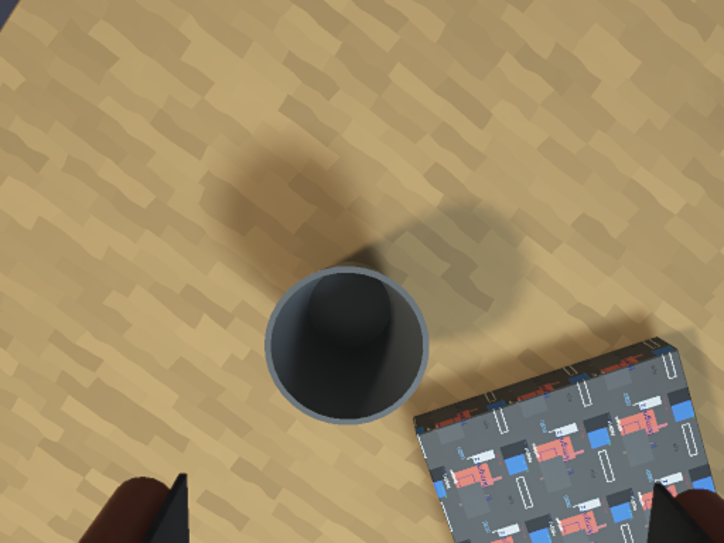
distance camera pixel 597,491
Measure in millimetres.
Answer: 376 mm
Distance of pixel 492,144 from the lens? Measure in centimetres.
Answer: 36.6 cm
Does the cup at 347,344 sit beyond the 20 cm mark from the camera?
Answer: Yes
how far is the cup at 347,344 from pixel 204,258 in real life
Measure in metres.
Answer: 0.100 m
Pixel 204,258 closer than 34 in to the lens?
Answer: Yes
